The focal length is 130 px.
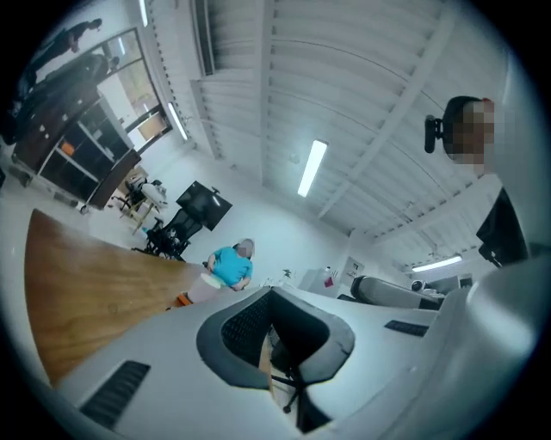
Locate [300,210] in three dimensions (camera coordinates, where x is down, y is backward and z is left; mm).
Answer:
(-169, -3598, -692)

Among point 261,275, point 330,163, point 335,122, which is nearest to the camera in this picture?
point 335,122

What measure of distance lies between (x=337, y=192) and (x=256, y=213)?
2019 millimetres

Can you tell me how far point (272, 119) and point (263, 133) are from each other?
31.2cm

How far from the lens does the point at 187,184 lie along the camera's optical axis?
10.577 feet

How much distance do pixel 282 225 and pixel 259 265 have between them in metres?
1.163

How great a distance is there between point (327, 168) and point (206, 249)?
3.199 meters

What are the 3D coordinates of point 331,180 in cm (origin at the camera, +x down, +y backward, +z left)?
(-71.3, -238.6, -111.1)

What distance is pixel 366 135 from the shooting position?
4.588ft

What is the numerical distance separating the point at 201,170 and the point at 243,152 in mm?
1542

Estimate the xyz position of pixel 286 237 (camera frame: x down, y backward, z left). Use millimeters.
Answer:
(530, -3271, -277)

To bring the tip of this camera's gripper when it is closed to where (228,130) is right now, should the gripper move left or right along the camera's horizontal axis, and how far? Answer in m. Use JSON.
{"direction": "left", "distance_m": 1.090}

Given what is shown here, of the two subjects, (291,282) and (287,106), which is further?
(291,282)

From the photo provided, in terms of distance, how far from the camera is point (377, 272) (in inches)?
113.57

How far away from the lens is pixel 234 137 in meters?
2.696

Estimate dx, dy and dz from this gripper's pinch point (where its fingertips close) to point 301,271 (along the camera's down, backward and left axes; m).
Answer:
(1.292, -2.922, -0.643)

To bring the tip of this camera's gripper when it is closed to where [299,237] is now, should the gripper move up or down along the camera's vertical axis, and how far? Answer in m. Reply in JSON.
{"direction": "down", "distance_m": 0.487}

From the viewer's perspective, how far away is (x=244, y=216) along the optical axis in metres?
3.324

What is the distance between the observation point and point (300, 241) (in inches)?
129.01

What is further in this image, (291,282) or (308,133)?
(291,282)

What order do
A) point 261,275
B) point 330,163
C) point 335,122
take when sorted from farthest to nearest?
point 261,275 → point 330,163 → point 335,122

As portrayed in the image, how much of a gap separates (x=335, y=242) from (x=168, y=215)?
4.547 metres

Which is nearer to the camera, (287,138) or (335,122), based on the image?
(335,122)

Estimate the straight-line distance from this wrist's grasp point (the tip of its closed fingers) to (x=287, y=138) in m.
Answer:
2.493

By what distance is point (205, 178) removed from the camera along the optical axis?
3.437 meters

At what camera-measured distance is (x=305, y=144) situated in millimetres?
2043

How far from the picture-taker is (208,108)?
2.245 meters
